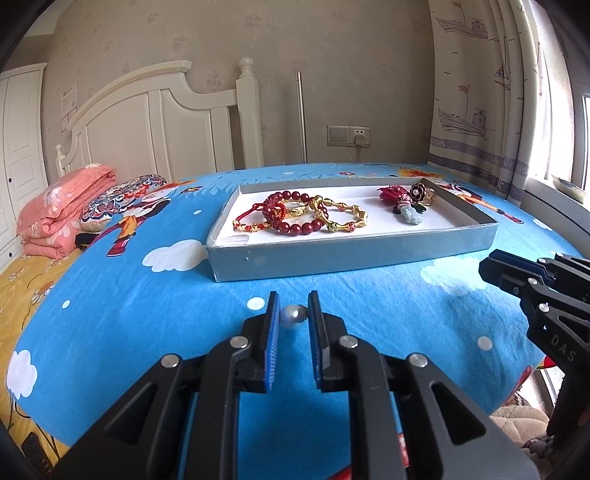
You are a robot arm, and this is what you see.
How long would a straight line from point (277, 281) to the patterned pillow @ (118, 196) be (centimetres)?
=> 67.5 centimetres
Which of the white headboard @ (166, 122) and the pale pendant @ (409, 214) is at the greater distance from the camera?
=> the white headboard
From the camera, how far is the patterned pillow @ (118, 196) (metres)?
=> 0.544 metres
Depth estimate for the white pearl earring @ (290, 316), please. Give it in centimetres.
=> 12.0 centimetres
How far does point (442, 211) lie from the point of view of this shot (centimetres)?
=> 26.6 centimetres
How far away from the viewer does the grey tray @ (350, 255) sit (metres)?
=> 0.168 metres
